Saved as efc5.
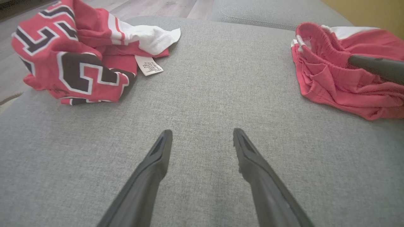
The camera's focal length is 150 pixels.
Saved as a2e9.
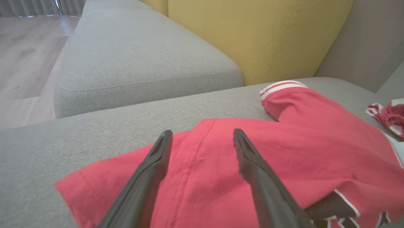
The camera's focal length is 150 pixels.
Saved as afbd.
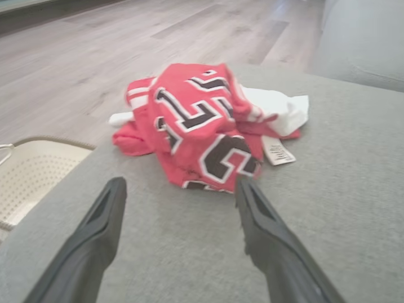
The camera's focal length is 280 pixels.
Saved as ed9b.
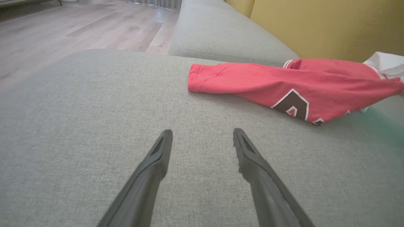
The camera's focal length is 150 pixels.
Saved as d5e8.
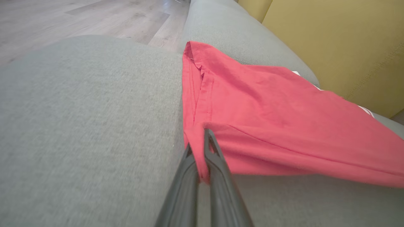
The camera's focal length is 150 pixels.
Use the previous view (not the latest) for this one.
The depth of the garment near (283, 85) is 22.4 cm.
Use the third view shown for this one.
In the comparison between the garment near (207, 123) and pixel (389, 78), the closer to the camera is the garment near (207, 123).
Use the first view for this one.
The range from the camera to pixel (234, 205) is 11.5 cm.
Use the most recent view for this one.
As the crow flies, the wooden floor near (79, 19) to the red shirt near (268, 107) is 159.4 cm.
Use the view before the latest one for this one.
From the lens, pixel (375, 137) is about 23.5 cm away.
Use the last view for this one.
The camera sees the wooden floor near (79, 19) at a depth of 113.9 cm.
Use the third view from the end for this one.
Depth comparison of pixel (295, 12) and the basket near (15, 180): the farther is pixel (295, 12).
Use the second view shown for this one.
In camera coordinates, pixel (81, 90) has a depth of 34.0 cm.
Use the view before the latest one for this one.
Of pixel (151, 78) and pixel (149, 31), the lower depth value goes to pixel (151, 78).
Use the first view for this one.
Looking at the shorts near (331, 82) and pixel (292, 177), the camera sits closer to pixel (292, 177).
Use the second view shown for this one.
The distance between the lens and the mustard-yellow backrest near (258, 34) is 49.8 cm.
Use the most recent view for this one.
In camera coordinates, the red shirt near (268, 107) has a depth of 21.1 cm.
